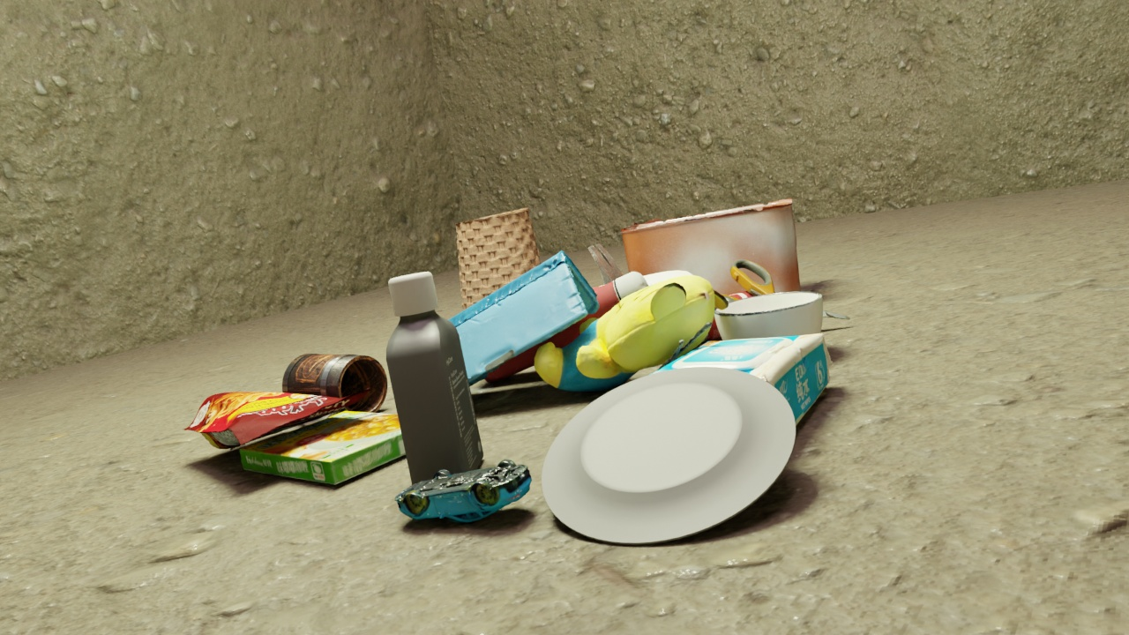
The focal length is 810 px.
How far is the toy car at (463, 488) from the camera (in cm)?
58.3
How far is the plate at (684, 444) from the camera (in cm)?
55.6
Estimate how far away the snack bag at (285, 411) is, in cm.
85.8
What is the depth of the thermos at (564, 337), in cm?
101.0
